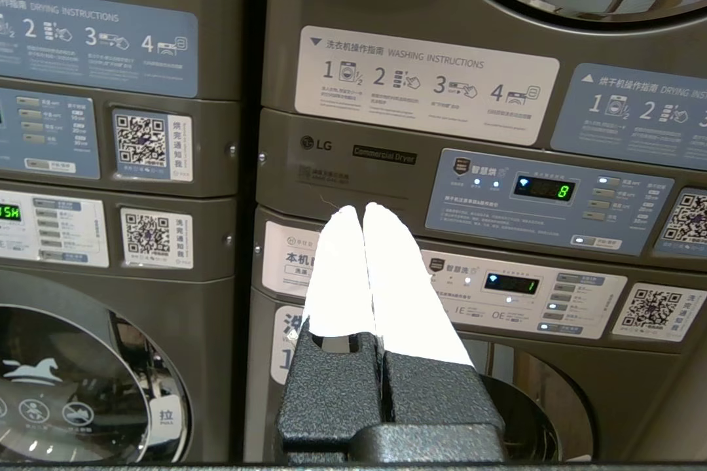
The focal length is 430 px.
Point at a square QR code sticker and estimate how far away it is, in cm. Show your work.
Position in the image: (660, 308)
Endpoints: (622, 307), (695, 316)
Span in the image = √((695 − 622)² + (316 − 307)²) = 74 px
True span ≈ 10.7 cm
Distance from the camera = focal length × true span / span in the image = 430 × 10.7 / 74 = 62.2 cm
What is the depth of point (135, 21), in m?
0.487
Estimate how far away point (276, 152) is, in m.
0.540
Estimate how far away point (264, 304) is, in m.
0.638
